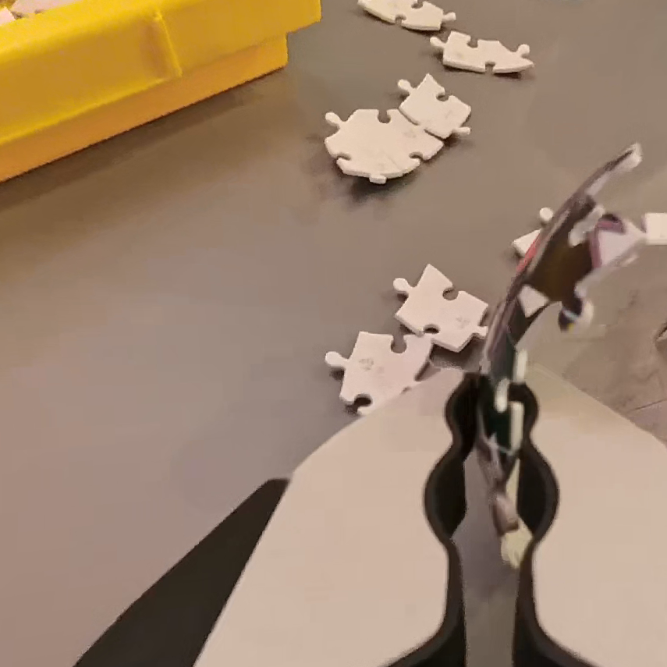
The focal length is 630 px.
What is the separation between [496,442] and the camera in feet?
0.36

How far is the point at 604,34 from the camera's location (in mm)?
311

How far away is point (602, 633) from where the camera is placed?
6.1 centimetres

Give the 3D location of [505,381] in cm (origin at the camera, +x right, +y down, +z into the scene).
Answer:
(3.1, 0.8, 10.6)

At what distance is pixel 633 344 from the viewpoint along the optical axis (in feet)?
0.55

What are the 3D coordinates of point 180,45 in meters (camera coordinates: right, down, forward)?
(-0.045, -0.096, 0.254)

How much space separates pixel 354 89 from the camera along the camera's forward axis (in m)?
0.30

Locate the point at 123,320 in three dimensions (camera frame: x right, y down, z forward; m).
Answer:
(-0.063, -0.002, 0.234)

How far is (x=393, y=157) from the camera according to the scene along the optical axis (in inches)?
10.40

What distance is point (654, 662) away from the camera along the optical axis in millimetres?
57

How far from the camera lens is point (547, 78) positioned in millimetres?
293

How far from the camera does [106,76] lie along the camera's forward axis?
9.79 inches
